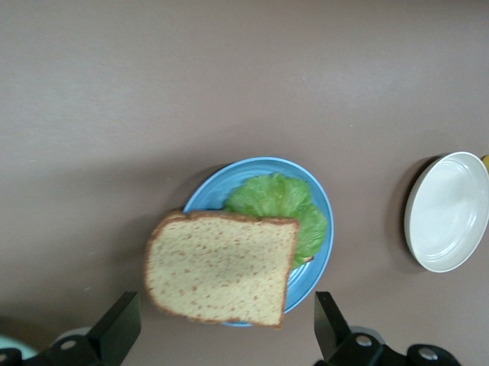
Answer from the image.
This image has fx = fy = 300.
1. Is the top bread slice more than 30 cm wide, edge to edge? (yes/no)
No
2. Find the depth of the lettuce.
33.7 cm
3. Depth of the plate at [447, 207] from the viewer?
48.9 cm
